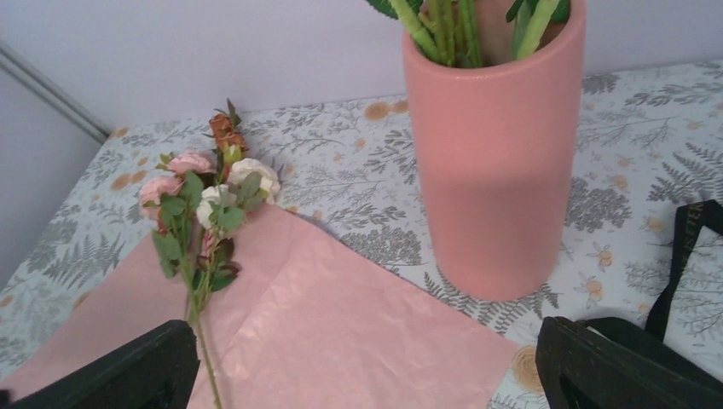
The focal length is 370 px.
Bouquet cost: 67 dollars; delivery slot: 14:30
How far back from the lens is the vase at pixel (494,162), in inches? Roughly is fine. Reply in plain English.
The picture puts the vase at pixel (494,162) at a depth of 8 inches.
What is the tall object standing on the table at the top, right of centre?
a pink vase
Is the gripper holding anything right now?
No, the gripper doesn't appear to be holding anything.
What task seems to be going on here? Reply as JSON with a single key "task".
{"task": "arranging flowers in a vase"}
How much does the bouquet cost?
The bouquet costs 67 dollars.
